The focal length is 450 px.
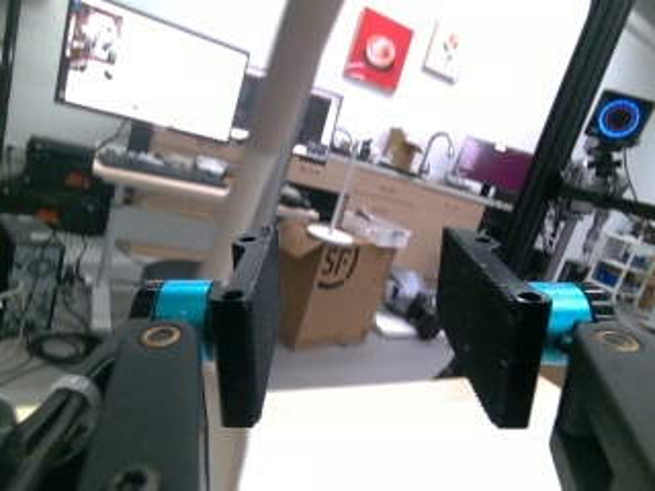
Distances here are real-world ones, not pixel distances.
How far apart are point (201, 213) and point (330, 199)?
84.2cm

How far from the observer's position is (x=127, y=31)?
1467 mm

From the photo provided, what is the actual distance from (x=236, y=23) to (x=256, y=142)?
296.2cm

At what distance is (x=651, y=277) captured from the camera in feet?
14.611

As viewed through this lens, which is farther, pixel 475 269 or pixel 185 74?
pixel 185 74

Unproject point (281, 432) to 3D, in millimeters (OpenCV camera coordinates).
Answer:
(-46, 187, 442)

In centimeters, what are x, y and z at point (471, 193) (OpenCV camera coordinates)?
(118.3, -43.0, 367.1)

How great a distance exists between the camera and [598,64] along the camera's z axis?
132.2 centimetres

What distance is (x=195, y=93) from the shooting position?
1642mm

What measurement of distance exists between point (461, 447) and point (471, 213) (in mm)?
3243

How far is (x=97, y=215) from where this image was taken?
2.550 m

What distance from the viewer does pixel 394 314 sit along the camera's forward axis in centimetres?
265.3

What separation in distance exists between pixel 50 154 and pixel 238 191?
2761mm

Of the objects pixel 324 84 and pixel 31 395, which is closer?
pixel 31 395

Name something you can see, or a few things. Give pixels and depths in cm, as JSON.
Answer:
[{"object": "pale blurred shaft", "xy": [281, 123], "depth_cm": 18.1}]

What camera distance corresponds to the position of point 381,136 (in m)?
3.484

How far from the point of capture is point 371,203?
3.106 m
